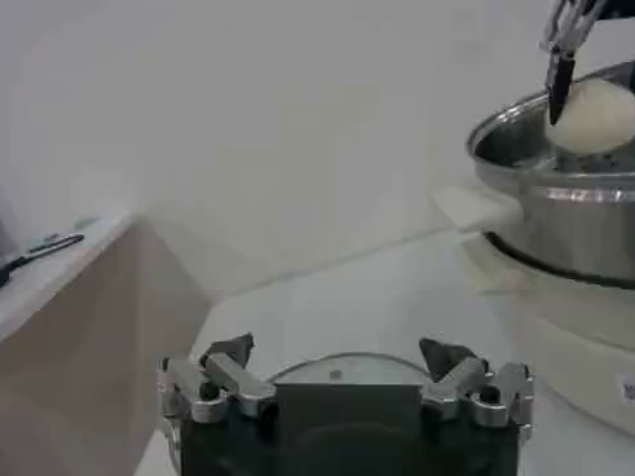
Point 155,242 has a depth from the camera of 78 cm.
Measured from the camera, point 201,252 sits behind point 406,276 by 14 cm.
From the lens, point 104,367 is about 90 cm away.
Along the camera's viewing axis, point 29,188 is 76 cm out.
